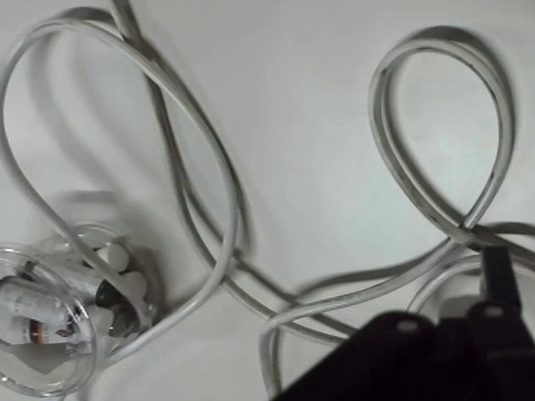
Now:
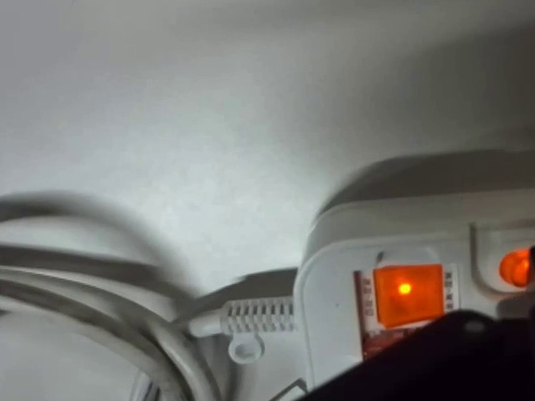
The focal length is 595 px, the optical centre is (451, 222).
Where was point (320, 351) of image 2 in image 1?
out of view
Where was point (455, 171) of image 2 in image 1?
out of view
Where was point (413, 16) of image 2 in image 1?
out of view
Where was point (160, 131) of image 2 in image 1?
out of view
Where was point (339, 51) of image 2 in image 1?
out of view
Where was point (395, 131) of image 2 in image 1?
out of view
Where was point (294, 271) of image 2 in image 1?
out of view
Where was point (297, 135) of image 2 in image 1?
out of view
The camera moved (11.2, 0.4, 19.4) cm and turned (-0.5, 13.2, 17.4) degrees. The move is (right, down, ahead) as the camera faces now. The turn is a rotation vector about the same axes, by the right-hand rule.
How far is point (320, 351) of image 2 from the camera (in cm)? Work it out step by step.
Same point in image 1: out of view, so can't triangulate
Depth ≈ 18.8 cm
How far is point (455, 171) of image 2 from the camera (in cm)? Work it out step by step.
Same point in image 1: out of view, so can't triangulate
Depth ≈ 21.3 cm
